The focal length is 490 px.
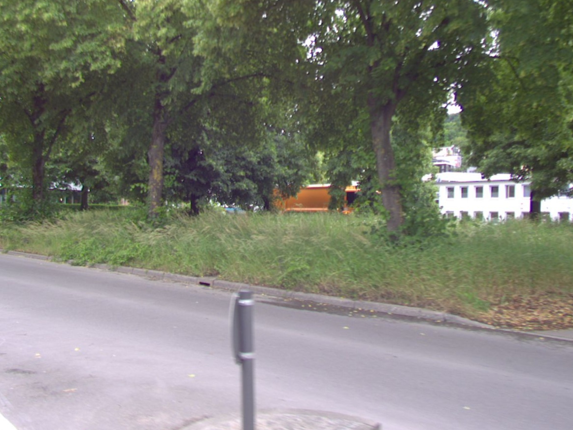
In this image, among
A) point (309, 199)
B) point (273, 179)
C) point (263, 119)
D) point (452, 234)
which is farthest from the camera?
point (309, 199)

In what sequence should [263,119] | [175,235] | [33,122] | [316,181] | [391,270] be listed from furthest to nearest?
[316,181], [33,122], [263,119], [175,235], [391,270]

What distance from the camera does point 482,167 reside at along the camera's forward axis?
26.1 m

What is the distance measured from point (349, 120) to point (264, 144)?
4.60 meters

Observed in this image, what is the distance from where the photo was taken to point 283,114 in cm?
1688

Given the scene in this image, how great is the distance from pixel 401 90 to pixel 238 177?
15.3 meters

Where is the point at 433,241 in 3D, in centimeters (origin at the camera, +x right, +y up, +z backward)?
(272, -48, -948)

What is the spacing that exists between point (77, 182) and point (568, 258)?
3053 cm

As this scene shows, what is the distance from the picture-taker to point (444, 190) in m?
71.3

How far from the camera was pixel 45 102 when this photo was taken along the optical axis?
18538 mm

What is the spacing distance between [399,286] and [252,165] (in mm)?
18286

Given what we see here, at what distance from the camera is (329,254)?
1085cm

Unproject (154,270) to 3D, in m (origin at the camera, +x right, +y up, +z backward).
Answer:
(-3.25, -1.33, -11.86)

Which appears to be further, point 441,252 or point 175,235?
point 175,235

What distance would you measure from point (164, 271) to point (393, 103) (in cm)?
635

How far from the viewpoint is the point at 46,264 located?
14633 millimetres

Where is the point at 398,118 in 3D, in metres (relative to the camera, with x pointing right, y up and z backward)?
(2.29, 1.95, -10.33)

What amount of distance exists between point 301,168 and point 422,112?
16996 millimetres

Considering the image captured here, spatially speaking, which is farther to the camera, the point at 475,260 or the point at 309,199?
the point at 309,199

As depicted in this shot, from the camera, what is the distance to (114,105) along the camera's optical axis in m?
15.9

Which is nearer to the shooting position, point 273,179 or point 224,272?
point 224,272

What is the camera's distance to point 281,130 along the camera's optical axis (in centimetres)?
1680

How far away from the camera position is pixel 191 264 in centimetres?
1146
